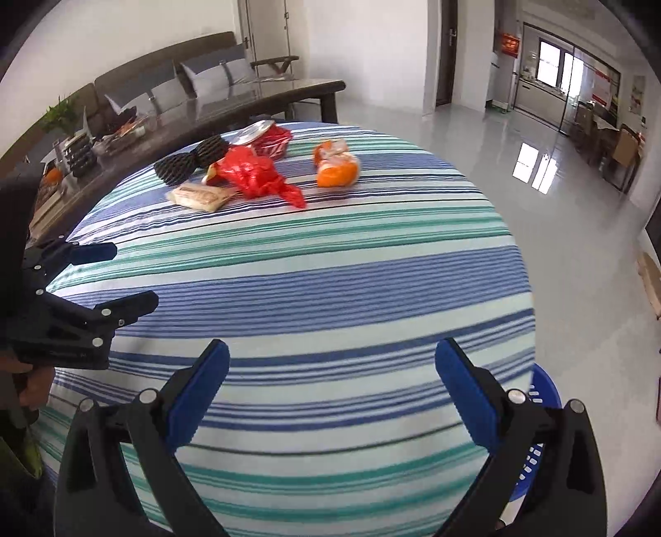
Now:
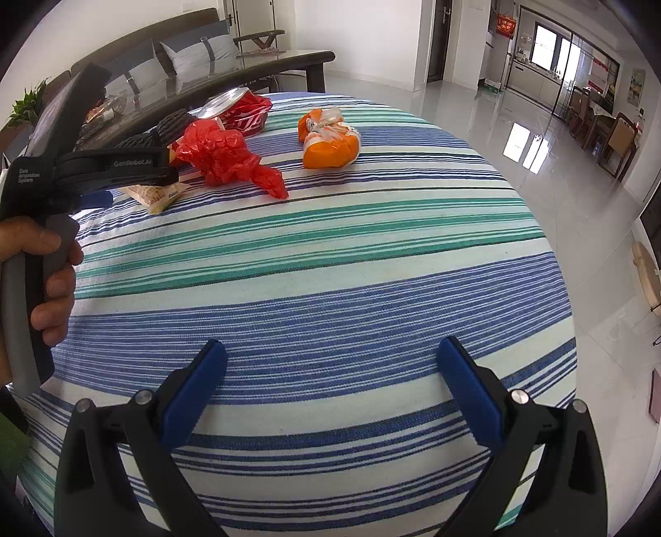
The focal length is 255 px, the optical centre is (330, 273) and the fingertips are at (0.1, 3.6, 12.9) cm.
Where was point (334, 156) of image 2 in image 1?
[340, 178]
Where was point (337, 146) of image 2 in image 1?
[342, 171]
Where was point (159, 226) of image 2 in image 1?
[204, 225]
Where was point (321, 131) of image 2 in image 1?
[331, 159]
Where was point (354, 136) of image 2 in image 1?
[355, 163]
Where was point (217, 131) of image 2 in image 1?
[252, 156]
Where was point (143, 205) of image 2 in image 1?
[189, 210]
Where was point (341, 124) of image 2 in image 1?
[346, 153]
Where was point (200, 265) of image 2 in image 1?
[241, 251]
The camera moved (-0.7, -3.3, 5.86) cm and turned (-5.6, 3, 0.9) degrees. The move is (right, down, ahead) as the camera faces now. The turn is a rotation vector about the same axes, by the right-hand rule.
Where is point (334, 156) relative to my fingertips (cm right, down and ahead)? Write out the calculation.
Same point in image 1: (340, 178)
Lens distortion: small
Without the rotation = (340, 178) rotated by (5.6, -3, -0.9) degrees = (325, 148)
Parallax in x = 325 - 334 = -9 px, too small to triangulate
Depth by eye ≈ 16.3 cm
Right of the camera ≈ 0.3 cm
Down from the camera ≈ -8.1 cm
From the fingertips = (right, down, depth) - fingertips = (0.3, -8.1, 16.3) - (0.1, 3.6, 12.9) = (0.2, -11.7, 3.4) cm
Between the fingers? no
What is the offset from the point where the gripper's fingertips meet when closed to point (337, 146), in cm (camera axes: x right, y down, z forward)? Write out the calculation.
Same point in image 1: (342, 171)
Lens distortion: small
Without the rotation = (342, 171) rotated by (5.6, -3, -0.9) degrees = (327, 141)
Parallax in x = 327 - 337 = -10 px
Pixels from centre = 327 - 330 = -3 px
Depth = (focal length × move right - pixels from centre × move ahead) / parallax = (255 × (-0.7) - (-3) × 5.86) / (-10) = (-178.5 - (-17.58)) / (-10) = -160.92 / (-10) = 16.1 cm
Right of the camera ≈ 0.5 cm
Down from the camera ≈ -8.9 cm
From the fingertips = (right, down, depth) - fingertips = (0.5, -8.9, 16.1) - (0.1, 3.6, 12.9) = (0.4, -12.5, 3.2) cm
Between the fingers? no
